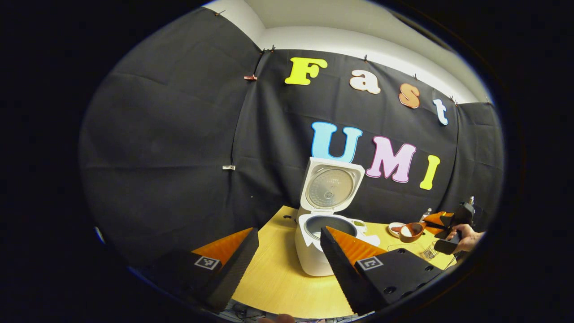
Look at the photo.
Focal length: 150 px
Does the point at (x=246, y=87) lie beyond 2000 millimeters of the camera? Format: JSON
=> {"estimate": false}
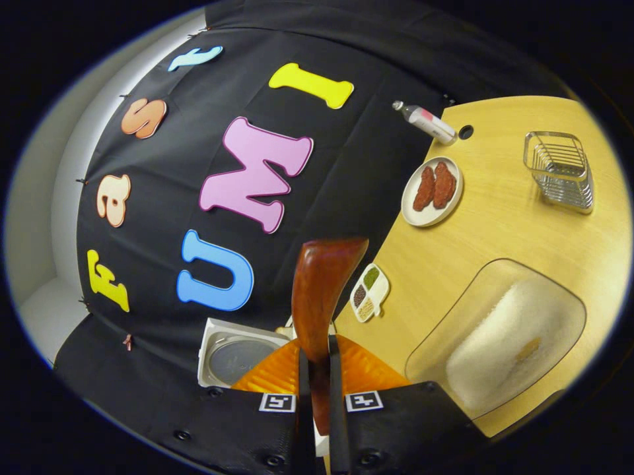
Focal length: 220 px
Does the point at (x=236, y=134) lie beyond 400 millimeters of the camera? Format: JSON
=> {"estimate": true}
